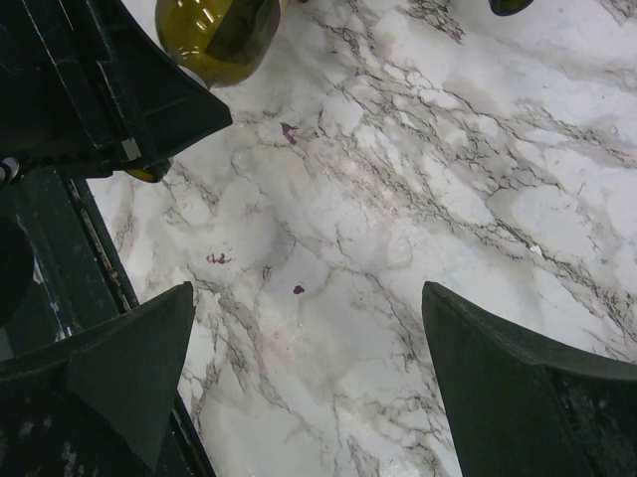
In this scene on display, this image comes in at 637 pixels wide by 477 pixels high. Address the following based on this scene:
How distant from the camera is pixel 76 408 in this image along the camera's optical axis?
0.260 ft

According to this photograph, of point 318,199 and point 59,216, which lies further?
point 59,216

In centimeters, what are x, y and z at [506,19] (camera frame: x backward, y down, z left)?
(-33.3, -19.2, -15.9)

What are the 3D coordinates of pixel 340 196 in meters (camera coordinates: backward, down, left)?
(-0.339, -0.039, -0.017)

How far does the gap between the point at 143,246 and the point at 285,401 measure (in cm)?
20.3

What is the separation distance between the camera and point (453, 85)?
0.333m

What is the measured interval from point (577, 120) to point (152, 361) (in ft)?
1.109

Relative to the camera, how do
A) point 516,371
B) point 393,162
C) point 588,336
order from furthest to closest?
point 393,162 > point 588,336 > point 516,371

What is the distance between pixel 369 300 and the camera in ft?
1.032

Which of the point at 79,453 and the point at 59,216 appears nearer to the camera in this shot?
the point at 79,453

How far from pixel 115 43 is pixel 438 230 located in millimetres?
245

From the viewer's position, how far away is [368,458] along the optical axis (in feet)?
0.956

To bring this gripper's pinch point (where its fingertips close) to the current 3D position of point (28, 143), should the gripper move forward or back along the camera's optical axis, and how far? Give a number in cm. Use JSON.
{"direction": "forward", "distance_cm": 1.9}

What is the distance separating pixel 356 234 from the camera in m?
0.328

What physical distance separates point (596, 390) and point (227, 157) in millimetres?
364

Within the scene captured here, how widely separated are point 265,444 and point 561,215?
0.959ft

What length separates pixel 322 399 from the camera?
308mm

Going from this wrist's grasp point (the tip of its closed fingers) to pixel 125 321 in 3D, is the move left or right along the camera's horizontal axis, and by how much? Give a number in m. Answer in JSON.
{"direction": "left", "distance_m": 0.047}

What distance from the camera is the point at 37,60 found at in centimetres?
15.7

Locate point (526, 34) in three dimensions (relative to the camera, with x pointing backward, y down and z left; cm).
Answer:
(-32.5, -17.5, -17.2)

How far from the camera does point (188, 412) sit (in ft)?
1.102

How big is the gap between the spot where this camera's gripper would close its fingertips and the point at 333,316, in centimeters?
17.6

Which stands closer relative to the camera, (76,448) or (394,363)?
(76,448)

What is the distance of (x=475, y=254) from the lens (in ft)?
0.987

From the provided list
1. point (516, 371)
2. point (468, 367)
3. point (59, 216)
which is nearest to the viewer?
point (516, 371)

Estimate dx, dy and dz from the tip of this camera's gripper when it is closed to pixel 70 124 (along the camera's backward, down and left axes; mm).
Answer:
(-24, -72, 107)

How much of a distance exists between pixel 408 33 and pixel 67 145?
301 millimetres
